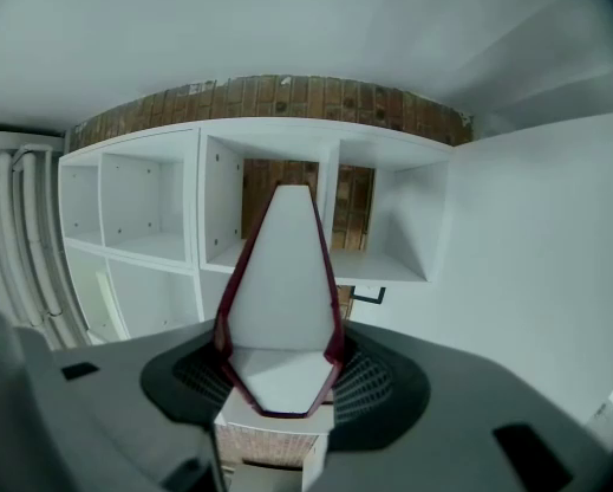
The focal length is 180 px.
1. Find the depth of point [248, 303]. [centimeters]
approximately 7.1 centimeters
2. Find the depth of point [137, 111]. [centimeters]
approximately 46.2 centimeters
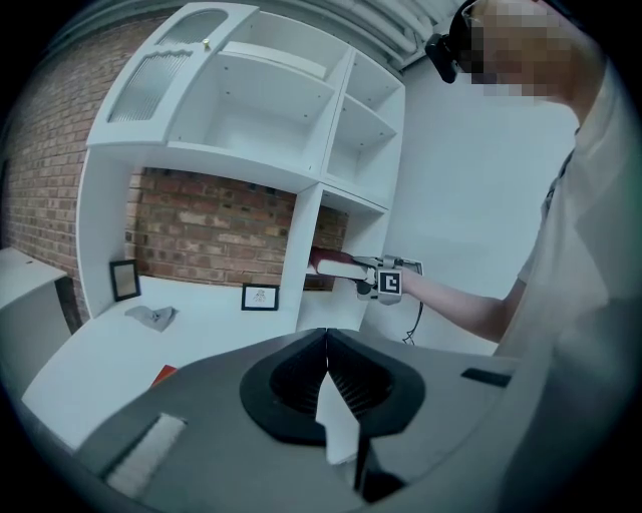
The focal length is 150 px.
3. Find the depth of point [271, 313]. [centimeters]
approximately 59.9 centimeters
4. Find the depth of point [185, 265]. [centimeters]
approximately 52.0 centimeters
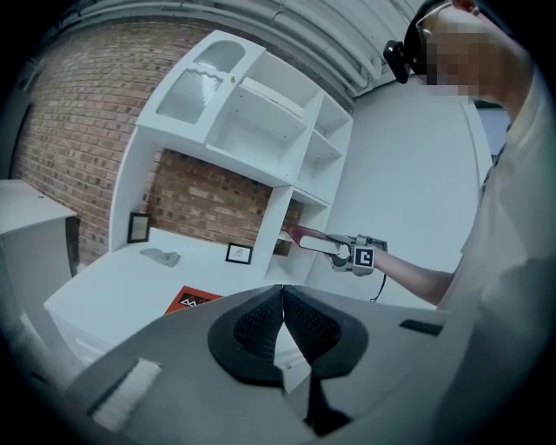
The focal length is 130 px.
5. Find the depth of point [254, 169]. [centimeters]
approximately 55.3 centimeters
6. Find the depth of point [285, 139]. [centimeters]
approximately 75.8 centimeters
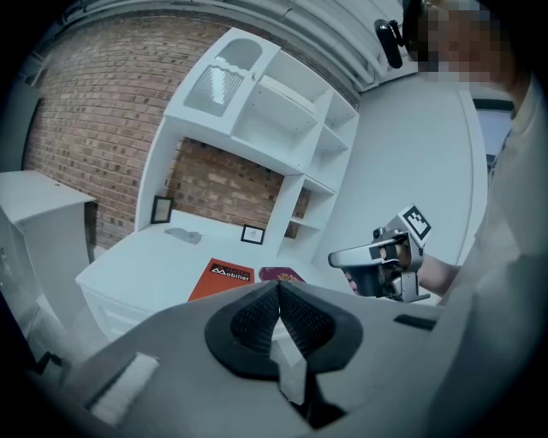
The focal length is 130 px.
7. Find the depth of point [279, 267]. [centimeters]
approximately 55.8 centimeters
8. Find the depth of point [360, 235]. [centimeters]
approximately 84.8 centimeters
